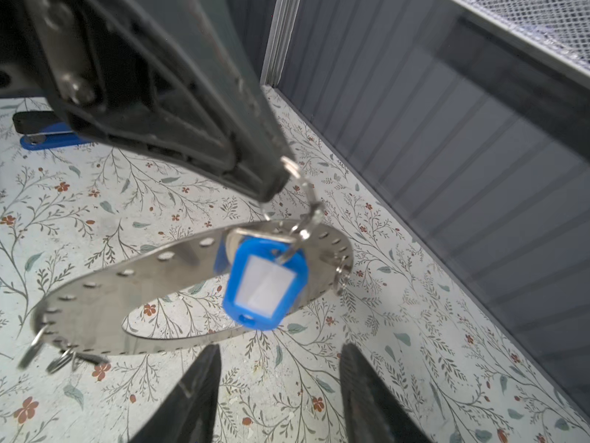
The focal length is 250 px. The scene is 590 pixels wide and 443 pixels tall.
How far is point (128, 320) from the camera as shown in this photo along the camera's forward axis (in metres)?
0.31

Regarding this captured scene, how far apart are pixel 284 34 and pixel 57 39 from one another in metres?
0.81

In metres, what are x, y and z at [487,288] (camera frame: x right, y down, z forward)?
(0.400, 0.130, 0.544)

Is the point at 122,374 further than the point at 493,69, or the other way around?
the point at 493,69

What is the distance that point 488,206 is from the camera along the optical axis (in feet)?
1.62

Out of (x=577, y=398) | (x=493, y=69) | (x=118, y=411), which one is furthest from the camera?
(x=577, y=398)

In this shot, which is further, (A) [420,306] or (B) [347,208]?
(B) [347,208]

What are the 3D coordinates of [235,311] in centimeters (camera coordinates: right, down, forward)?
(-2.3, 3.2, 9.4)

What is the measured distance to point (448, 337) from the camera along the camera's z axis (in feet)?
1.51

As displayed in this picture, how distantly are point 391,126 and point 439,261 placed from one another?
1.010 feet

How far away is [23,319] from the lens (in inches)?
10.80

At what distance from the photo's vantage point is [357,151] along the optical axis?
2.237ft

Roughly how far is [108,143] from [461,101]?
0.57 m

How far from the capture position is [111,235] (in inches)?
14.24

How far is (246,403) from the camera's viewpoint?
304mm

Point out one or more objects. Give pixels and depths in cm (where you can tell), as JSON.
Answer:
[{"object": "blue white-labelled plastic tag", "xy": [266, 283]}, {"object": "floral-patterned bench", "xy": [55, 192], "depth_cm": 36.9}, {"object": "wide flat grey metal keyring", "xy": [101, 303]}]

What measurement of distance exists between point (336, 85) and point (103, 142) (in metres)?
0.69

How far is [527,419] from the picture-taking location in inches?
16.48
